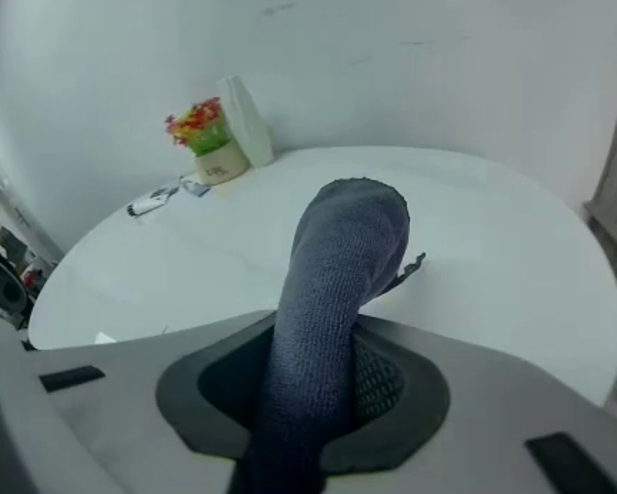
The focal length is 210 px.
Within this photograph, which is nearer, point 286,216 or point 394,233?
point 394,233

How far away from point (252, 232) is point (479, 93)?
0.549 m

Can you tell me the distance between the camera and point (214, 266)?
0.926 ft

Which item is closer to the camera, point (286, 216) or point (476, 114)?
point (286, 216)

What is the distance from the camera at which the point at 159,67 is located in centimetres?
37.5

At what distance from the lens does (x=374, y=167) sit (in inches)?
13.45

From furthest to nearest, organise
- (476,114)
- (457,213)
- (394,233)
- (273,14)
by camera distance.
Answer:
1. (476,114)
2. (273,14)
3. (457,213)
4. (394,233)

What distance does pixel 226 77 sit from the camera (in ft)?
1.102

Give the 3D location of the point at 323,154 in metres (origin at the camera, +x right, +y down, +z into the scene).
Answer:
(0.033, -0.196, 0.432)

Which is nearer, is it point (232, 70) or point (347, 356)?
point (347, 356)

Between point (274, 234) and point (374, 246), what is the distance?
0.690ft

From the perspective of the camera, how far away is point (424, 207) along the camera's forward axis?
9.69 inches

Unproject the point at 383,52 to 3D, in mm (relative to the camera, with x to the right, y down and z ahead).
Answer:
(153, -382, 311)

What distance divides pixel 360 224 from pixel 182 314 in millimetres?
240

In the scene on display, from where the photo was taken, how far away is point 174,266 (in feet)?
1.012

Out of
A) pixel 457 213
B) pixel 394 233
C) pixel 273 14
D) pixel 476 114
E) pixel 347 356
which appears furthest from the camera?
pixel 476 114

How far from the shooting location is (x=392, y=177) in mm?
308

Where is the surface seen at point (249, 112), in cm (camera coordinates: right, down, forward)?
(-12.7, -28.1, 38.9)

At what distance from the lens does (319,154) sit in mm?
438

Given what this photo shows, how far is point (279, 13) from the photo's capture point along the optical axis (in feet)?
0.916

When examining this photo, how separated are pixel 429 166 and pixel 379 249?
0.938 ft

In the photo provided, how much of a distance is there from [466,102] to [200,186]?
0.660m

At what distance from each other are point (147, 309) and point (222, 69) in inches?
20.07
